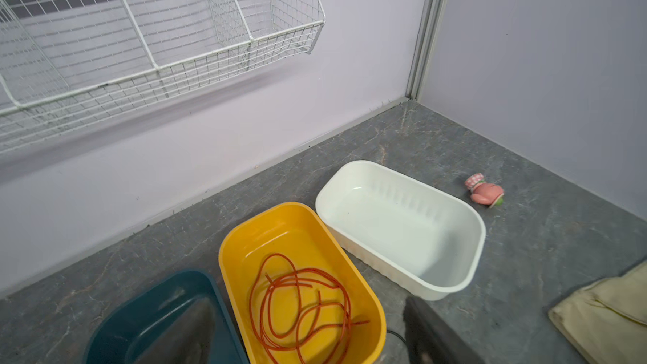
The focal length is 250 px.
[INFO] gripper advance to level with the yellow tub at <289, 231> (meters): 0.30
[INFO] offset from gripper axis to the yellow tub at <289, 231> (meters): left 0.02 and down 0.20
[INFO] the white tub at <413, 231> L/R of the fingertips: right
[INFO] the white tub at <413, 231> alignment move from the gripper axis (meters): right 0.20 and down 0.20
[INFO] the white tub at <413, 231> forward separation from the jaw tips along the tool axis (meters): 0.29
